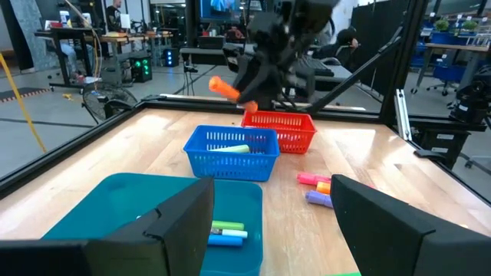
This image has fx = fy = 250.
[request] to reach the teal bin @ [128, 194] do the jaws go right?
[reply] No
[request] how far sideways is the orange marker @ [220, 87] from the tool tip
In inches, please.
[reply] left 2.0
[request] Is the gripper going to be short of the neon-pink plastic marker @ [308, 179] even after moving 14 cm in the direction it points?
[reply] Yes
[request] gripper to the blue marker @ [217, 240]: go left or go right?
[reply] left
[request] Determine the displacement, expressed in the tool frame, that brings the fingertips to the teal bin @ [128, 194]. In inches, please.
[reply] left 6.2, down 4.3, forward 6.5
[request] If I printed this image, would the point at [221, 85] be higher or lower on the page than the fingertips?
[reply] Higher
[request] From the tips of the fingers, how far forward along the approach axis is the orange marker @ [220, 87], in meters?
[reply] 0.267
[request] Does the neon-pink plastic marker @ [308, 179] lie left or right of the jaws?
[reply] right
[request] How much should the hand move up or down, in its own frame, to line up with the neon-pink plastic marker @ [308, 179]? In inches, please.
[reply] down 5.8
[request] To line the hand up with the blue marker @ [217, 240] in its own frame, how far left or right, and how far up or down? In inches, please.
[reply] left 1.7, down 5.7
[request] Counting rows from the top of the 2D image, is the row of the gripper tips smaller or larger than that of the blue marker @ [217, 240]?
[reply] Smaller
